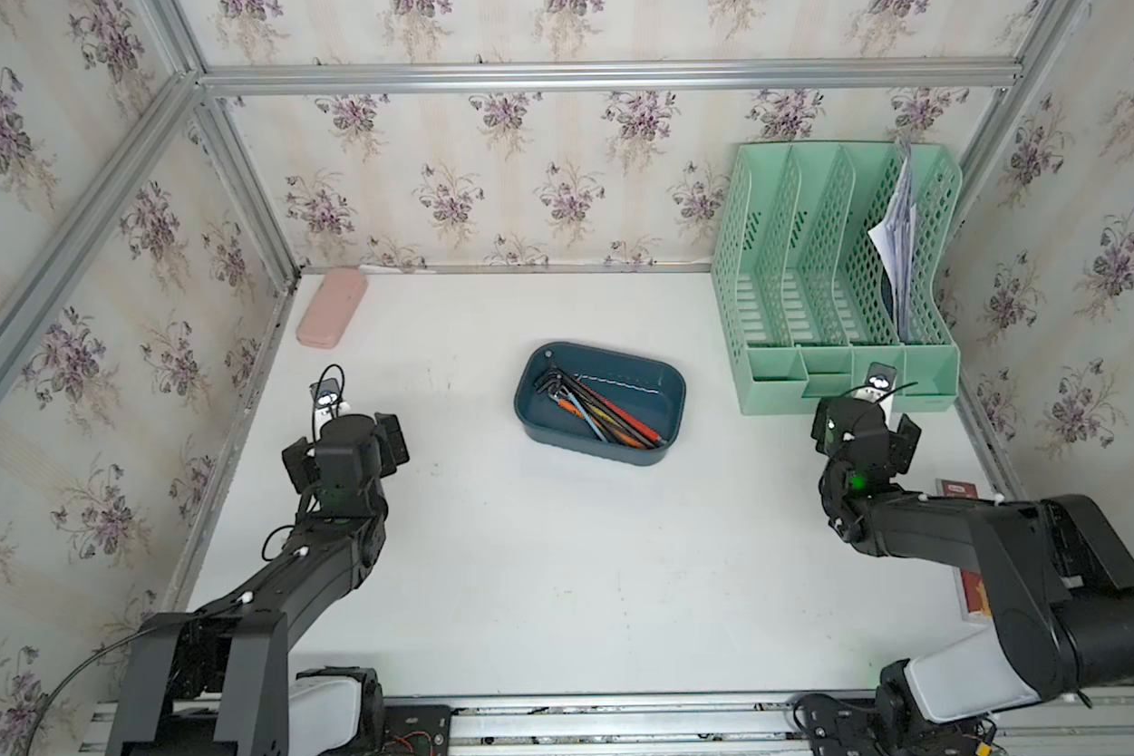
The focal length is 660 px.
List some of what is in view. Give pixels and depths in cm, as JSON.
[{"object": "pink case", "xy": [339, 294], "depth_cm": 115.7}]
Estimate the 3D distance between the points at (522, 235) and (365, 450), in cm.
61.7
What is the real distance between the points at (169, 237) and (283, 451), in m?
0.379
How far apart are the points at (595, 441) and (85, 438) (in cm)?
64.1
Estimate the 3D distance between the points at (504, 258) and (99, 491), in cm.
71.6
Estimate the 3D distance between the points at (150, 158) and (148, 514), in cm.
46.0
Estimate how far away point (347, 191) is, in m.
1.140
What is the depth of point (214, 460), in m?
1.032
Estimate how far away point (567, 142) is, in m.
1.093
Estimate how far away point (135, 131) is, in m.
0.843
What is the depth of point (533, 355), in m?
1.023
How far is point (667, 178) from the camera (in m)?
1.139
